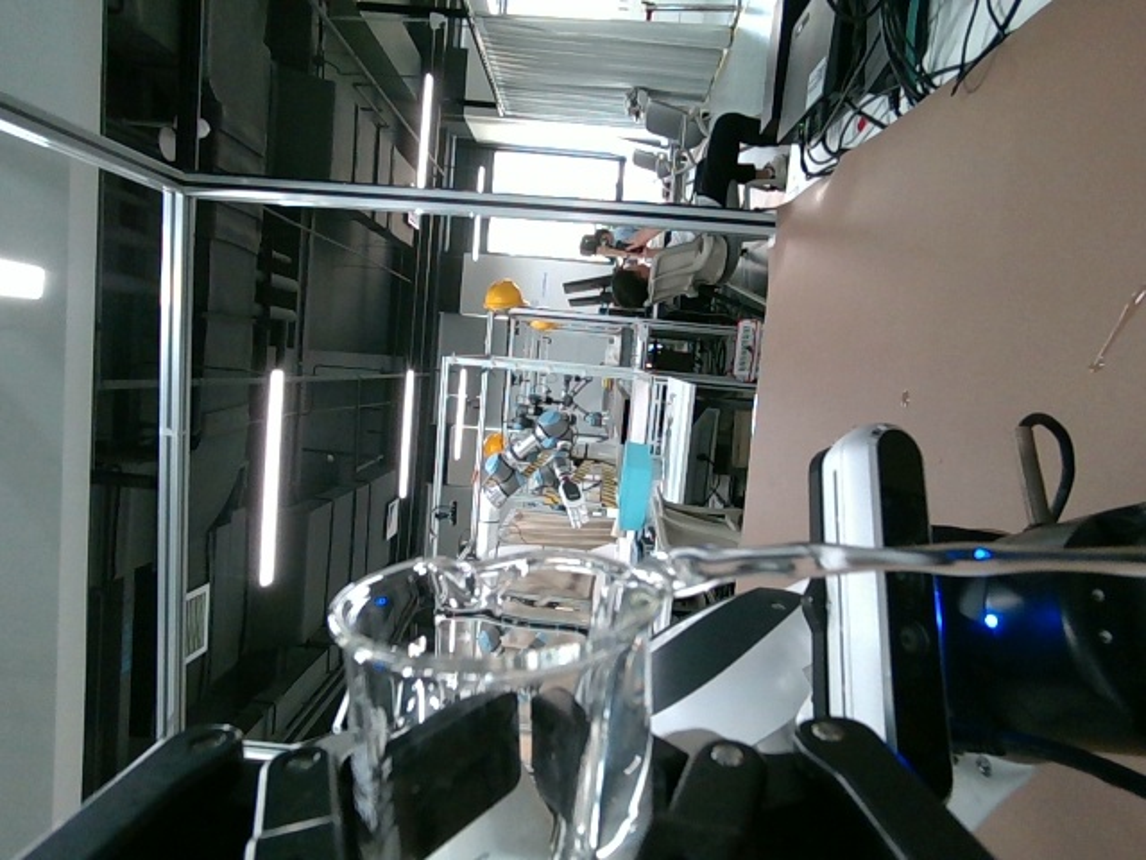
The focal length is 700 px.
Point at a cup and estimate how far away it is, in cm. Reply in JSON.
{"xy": [498, 670], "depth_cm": 8.8}
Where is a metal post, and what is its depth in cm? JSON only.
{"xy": [176, 206], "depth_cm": 130.2}
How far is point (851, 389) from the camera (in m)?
0.862
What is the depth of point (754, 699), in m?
0.255
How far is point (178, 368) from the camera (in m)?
1.338
